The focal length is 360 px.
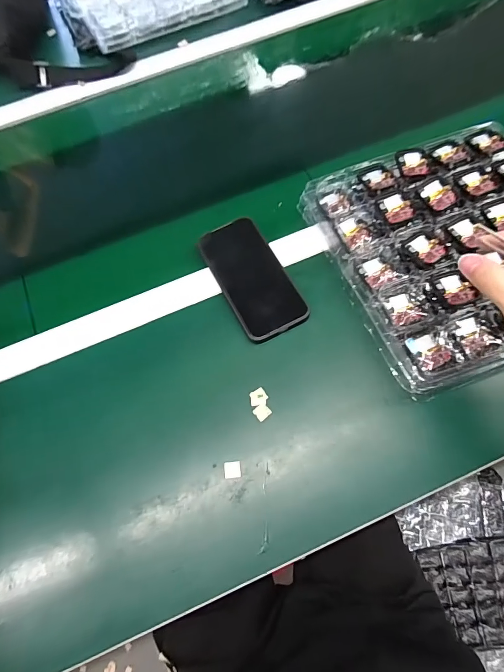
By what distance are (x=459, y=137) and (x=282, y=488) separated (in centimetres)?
48.7

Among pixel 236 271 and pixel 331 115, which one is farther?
pixel 331 115

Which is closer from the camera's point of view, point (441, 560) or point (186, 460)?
point (186, 460)

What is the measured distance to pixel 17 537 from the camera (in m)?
0.339

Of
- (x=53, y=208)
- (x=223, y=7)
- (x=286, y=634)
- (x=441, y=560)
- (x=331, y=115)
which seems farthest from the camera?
(x=331, y=115)

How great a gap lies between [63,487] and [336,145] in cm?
256.6

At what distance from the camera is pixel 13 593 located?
1.044ft

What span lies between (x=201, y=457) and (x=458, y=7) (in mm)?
1098

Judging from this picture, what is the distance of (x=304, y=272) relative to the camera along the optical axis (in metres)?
0.445

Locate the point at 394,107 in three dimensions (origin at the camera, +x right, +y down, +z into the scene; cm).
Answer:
(82.7, -130.6, 223.3)

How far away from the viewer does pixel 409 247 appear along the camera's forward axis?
1.332ft

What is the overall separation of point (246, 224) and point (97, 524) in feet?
1.242

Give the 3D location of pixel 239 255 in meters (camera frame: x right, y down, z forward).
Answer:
(-0.015, -0.091, 0.434)

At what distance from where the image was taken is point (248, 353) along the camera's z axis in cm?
40.7

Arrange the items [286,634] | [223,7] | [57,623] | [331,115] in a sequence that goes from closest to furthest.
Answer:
[57,623]
[286,634]
[223,7]
[331,115]

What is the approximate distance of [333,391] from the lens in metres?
0.385

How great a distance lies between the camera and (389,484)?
34.4cm

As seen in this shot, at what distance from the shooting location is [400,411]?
14.83 inches

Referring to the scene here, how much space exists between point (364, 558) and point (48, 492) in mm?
392

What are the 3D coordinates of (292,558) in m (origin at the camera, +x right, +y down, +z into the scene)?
(0.039, 0.211, 0.317)

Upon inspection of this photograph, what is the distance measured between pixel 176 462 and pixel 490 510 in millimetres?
950

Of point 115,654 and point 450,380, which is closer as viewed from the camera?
point 450,380

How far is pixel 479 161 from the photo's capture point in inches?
18.16
